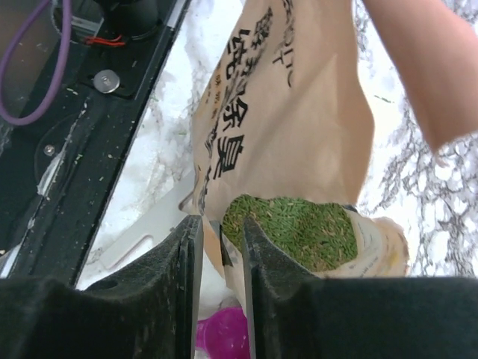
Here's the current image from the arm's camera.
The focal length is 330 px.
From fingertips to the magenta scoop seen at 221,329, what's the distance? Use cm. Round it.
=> 19
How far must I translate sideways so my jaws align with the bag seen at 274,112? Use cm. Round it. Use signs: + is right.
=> +2
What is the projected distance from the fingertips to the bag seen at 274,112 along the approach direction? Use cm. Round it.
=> 2
